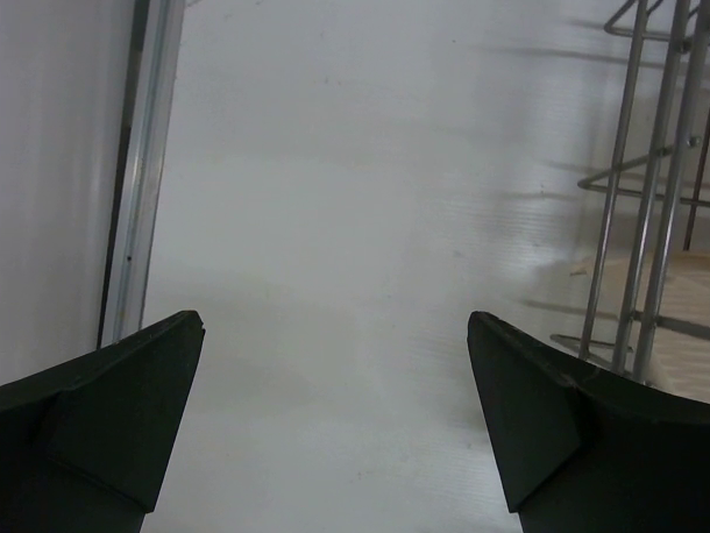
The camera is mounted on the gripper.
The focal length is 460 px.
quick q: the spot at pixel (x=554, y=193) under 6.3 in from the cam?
No.

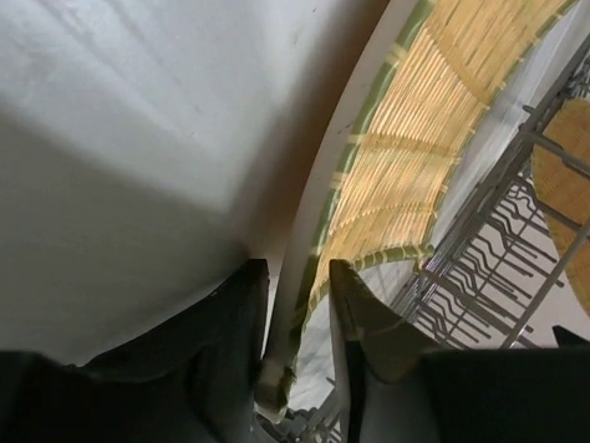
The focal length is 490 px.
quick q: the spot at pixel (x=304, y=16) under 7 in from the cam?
Yes.

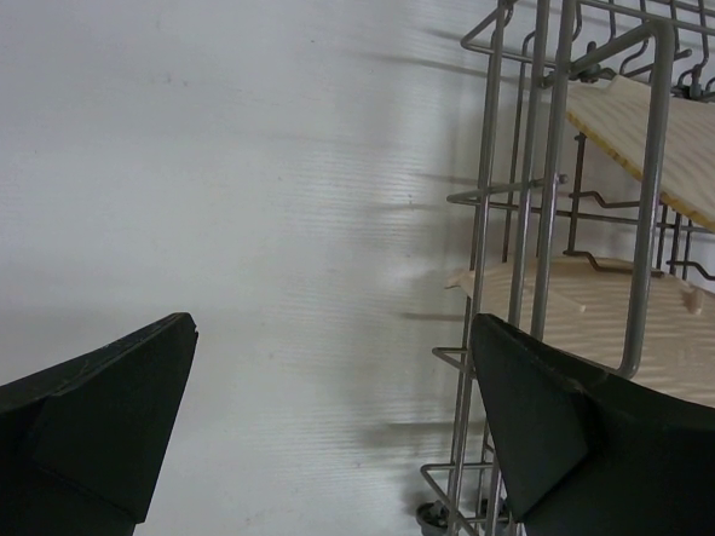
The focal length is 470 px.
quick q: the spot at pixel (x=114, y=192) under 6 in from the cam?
No.

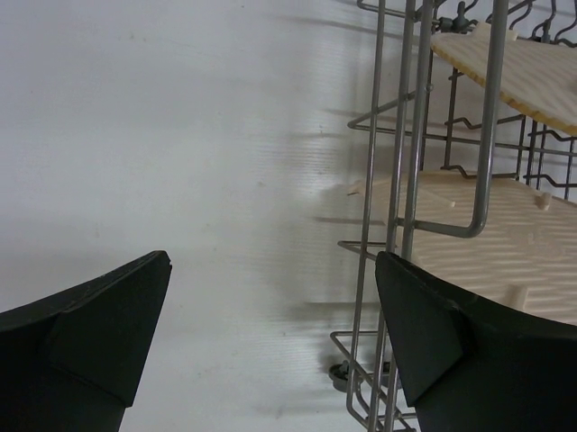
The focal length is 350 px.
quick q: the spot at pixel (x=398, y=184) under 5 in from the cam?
No.

